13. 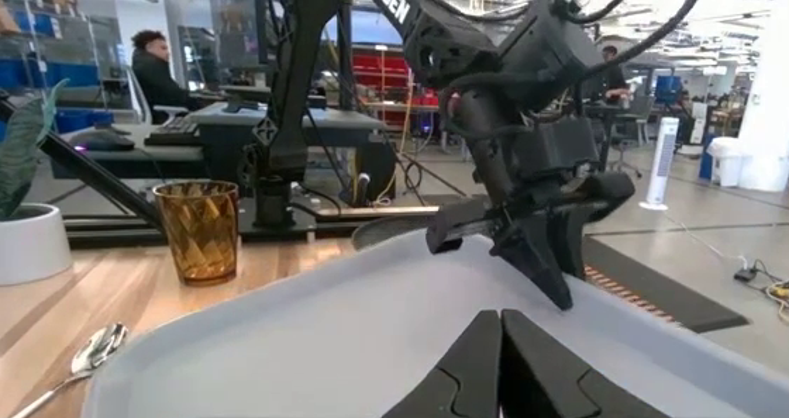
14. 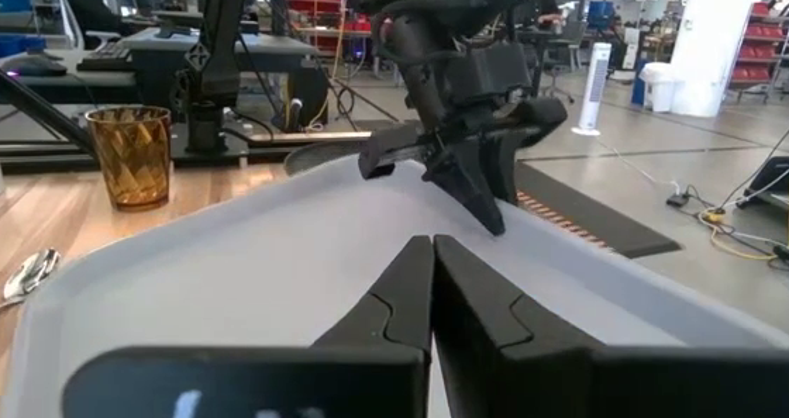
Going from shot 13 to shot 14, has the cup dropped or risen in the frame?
risen
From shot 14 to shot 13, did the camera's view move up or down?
up
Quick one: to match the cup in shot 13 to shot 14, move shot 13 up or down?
up
